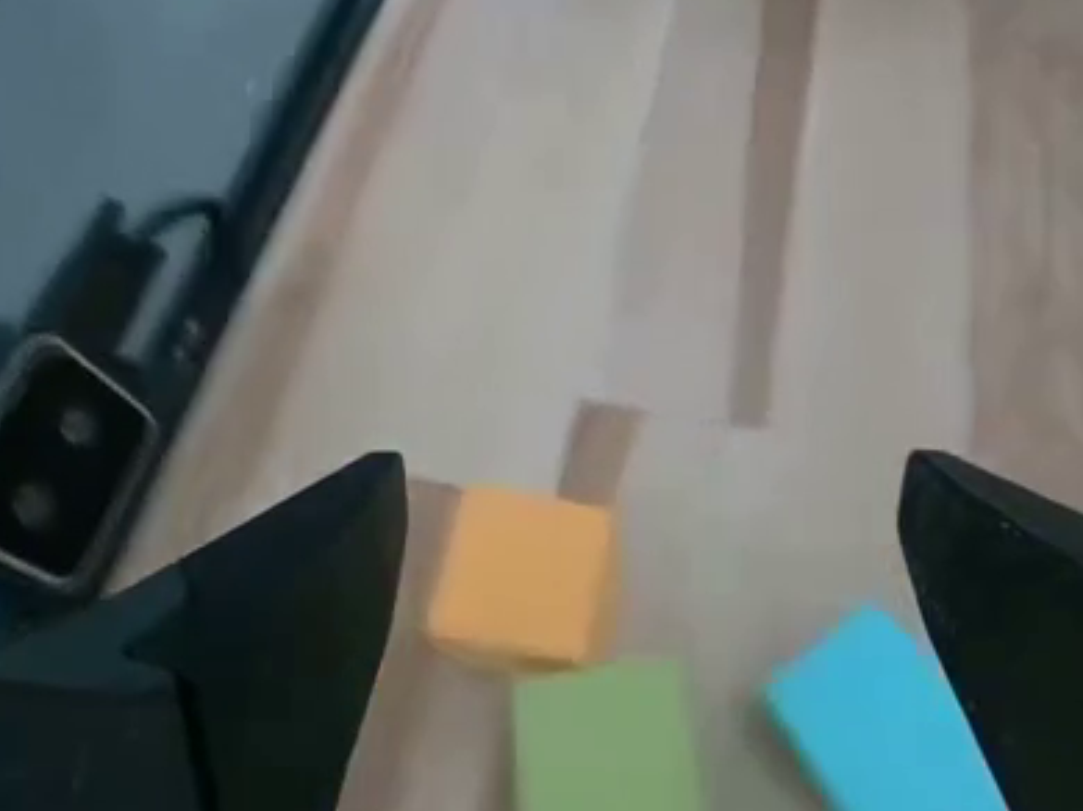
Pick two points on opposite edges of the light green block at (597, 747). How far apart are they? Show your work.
True span: about 2.9 cm
Edge pixels: (515, 747), (692, 747)
Span in pixels = 692 - 515 = 177 px
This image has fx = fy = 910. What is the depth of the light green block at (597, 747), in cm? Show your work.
Depth = focal length * true span / span in pixels = 910 * 2.9 / 177 = 14.9 cm
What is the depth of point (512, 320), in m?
0.230
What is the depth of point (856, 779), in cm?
15.3
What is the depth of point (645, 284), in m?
0.230
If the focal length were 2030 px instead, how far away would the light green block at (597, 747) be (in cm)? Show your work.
Depth = focal length * true span / span in pixels = 2030 * 2.9 / 177 = 33.3 cm
